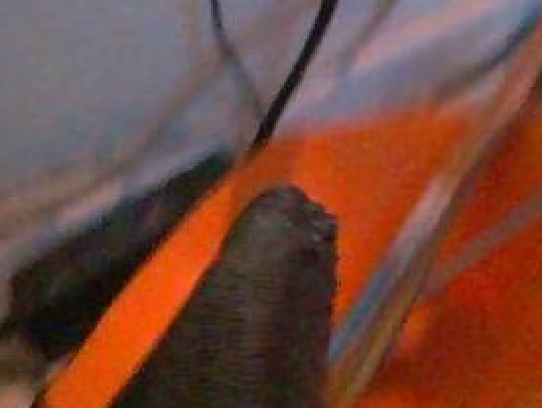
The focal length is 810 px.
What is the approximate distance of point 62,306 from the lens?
1.340ft

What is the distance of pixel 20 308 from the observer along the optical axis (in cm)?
44.1

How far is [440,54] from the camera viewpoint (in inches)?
16.78

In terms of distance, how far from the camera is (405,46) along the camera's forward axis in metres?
0.43

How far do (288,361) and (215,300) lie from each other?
10mm

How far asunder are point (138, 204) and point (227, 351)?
0.36m

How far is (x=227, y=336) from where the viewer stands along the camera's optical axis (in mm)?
73

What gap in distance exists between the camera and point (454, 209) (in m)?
0.28

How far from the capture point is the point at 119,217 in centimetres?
42.7

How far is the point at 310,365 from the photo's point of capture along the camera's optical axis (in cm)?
8.0

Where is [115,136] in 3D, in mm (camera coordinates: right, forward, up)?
(-78, 422, 34)

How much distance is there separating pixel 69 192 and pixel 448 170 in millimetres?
217

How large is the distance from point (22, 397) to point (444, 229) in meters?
0.23

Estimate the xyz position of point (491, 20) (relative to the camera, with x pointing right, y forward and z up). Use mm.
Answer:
(122, 424, 102)
